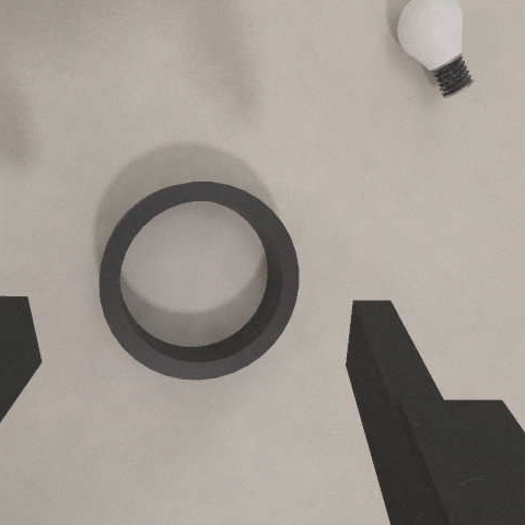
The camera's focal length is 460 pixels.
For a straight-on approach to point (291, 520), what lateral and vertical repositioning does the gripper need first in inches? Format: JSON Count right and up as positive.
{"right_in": 1.6, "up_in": -6.9}
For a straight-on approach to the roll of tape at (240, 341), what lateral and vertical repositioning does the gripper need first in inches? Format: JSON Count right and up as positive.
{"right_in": 0.4, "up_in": -2.2}
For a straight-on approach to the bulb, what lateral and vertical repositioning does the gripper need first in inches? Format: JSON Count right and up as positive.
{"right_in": 4.3, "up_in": 3.2}
